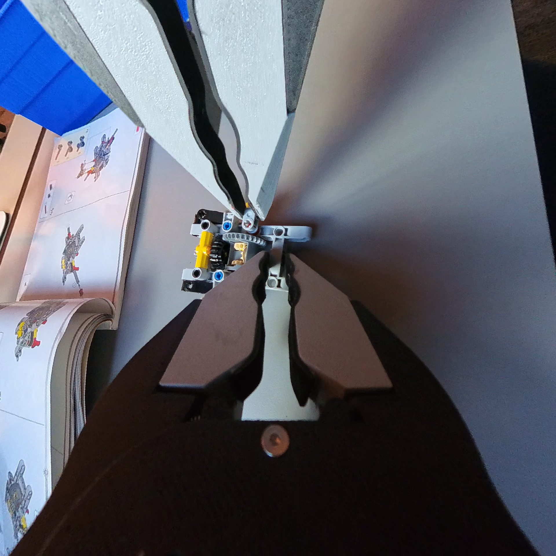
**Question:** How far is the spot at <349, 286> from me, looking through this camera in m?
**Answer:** 0.135

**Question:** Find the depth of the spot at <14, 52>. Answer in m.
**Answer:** 0.242

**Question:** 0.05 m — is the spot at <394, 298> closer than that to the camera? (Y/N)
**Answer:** N

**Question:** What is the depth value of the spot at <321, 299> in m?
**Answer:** 0.095

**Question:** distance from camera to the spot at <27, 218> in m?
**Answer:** 0.339

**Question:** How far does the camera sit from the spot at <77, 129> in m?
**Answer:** 0.322

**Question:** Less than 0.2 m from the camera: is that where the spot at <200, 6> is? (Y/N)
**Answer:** Y

